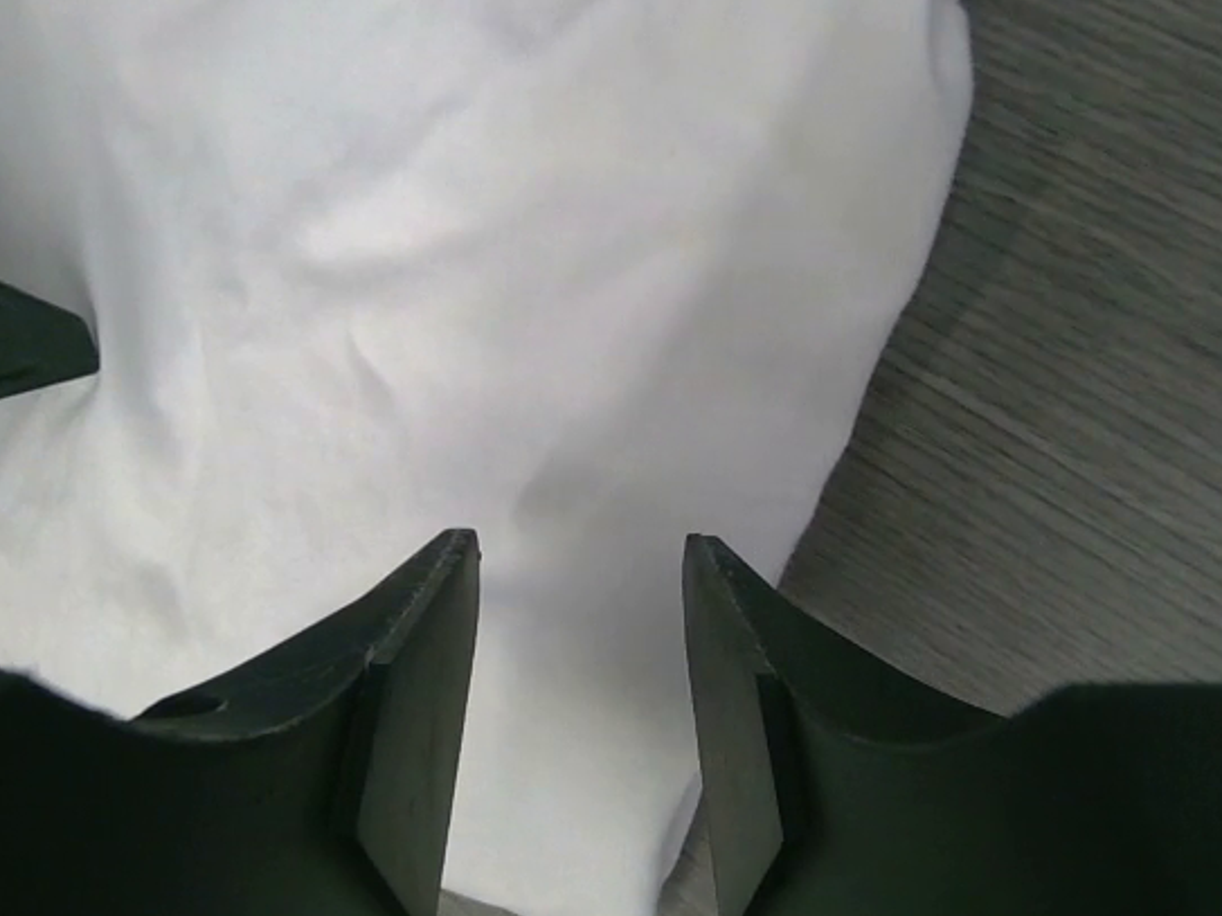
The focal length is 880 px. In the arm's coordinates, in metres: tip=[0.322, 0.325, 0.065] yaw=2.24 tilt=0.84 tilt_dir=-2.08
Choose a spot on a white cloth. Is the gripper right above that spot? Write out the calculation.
White cloth: pixel (511, 221)
Spot straight below the gripper: (620, 527)
Offset right in the image ≈ -0.020 m
Offset up in the image ≈ 0.057 m
Image right, in the arm's axes = (cos(yaw), sin(yaw)) = (cos(2.24), sin(2.24)) = (-0.620, 0.784)
Image up, in the arm's axes = (-sin(yaw), cos(yaw)) = (-0.784, -0.620)
Move = offset right · image right + offset up · image up = -0.020 · (-0.620, 0.784) + 0.057 · (-0.784, -0.620) = (-0.032, -0.051) m
Goal = tip + move = (0.322, 0.325) + (-0.032, -0.051) = (0.290, 0.274) m
Distance to move = √((-0.032)² + (-0.051)²) = 0.060 m
Lined up (within 0.02 m)? 0.060 ≥ 0.02, so no
